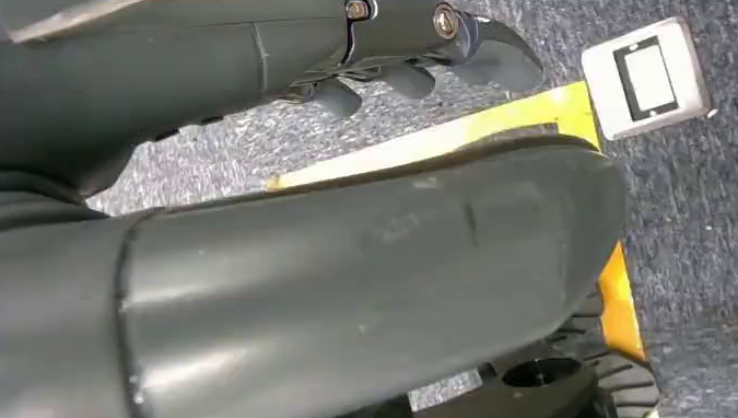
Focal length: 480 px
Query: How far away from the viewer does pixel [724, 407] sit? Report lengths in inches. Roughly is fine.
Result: 20 in
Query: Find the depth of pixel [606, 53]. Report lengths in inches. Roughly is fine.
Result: 19 in
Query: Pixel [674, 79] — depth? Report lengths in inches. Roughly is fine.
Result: 18 in
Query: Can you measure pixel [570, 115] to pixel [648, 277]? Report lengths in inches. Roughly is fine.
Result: 8 in
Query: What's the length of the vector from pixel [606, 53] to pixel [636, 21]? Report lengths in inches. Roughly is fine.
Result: 2 in
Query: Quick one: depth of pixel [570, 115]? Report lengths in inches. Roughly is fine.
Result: 20 in
